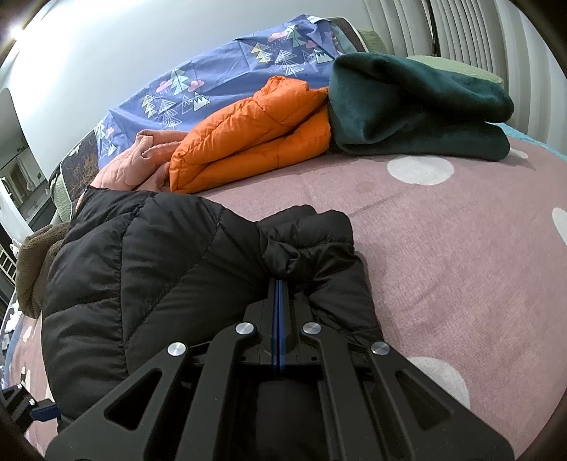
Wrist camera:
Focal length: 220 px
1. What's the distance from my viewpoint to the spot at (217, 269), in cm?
10.6
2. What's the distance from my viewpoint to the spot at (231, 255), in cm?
11.1
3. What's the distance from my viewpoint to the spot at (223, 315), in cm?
9.3
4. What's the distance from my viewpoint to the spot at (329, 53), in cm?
73.7
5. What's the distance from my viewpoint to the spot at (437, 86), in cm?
14.3
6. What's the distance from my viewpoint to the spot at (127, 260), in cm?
9.6
